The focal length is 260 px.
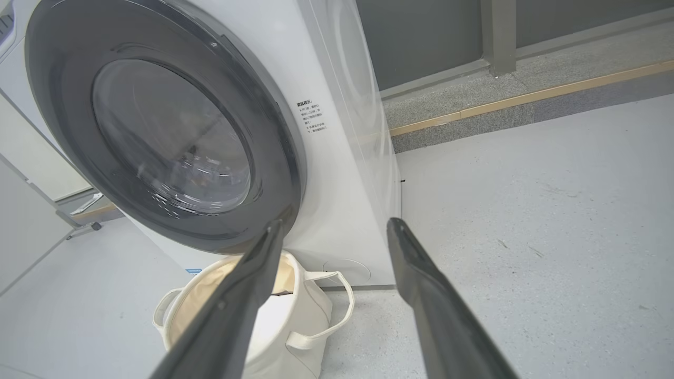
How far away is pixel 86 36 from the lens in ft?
1.057

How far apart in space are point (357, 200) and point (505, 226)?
0.449 m

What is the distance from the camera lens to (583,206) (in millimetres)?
613

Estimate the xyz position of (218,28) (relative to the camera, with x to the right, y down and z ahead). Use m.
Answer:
(-0.143, -0.194, 0.310)

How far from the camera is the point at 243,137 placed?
0.388 metres

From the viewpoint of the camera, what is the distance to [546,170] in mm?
742

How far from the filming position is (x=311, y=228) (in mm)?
523

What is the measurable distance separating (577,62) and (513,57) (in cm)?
21.8

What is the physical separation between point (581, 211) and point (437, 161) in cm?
44.8

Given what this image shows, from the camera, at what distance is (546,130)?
2.880 ft

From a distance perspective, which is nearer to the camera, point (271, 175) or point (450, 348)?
point (450, 348)

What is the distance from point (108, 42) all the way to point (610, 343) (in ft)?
2.908

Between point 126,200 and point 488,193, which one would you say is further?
point 488,193

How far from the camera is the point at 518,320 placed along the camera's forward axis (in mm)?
479

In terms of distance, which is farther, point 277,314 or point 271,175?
point 277,314

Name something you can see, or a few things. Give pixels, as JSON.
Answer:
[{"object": "pale panel", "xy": [26, 210]}]

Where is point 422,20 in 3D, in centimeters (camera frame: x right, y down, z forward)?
(36.0, -69.4, 105.6)

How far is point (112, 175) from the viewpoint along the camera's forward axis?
519mm
